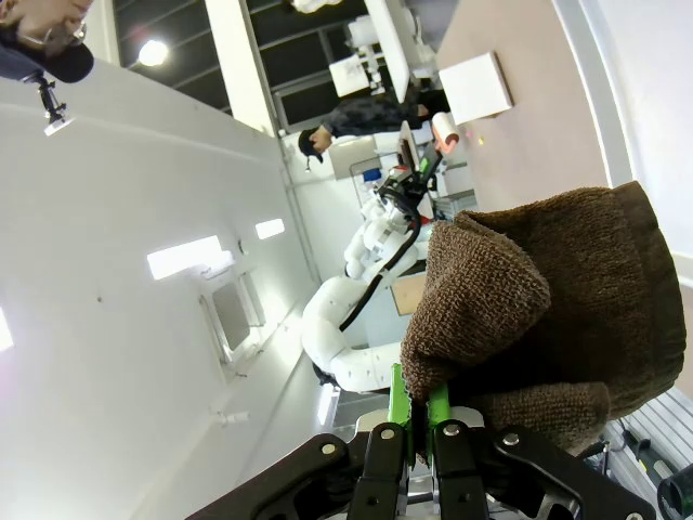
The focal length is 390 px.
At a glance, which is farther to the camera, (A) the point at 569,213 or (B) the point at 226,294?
(B) the point at 226,294

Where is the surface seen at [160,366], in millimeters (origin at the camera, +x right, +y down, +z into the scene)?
(-1098, 576, 2196)

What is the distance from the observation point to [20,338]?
1.25 m

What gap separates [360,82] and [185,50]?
139.45 inches

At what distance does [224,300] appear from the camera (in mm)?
3262

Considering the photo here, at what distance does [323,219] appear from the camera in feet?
20.24

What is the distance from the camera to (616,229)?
129 millimetres

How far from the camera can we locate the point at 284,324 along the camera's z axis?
4.44 metres

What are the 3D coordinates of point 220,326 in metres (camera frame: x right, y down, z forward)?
(-0.951, 0.429, 3.003)

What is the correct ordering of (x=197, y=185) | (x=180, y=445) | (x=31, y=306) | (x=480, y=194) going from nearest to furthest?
(x=480, y=194) → (x=31, y=306) → (x=180, y=445) → (x=197, y=185)

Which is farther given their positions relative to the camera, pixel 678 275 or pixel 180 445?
pixel 180 445

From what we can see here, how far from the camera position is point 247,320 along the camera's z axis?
11.817 feet

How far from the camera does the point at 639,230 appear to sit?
0.419 ft

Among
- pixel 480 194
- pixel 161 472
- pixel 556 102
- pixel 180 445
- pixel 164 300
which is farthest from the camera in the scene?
pixel 164 300

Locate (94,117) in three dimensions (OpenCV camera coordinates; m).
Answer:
(-1.568, -0.985, 2.044)

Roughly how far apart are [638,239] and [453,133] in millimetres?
897

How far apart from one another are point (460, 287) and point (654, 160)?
32.0 cm

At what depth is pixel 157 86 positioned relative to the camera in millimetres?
2914

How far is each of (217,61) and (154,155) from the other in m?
4.13

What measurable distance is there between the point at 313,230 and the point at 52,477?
5.32 meters

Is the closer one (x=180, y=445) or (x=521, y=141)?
(x=521, y=141)

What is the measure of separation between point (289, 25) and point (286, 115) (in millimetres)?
1620

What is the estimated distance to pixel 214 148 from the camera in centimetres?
384.4
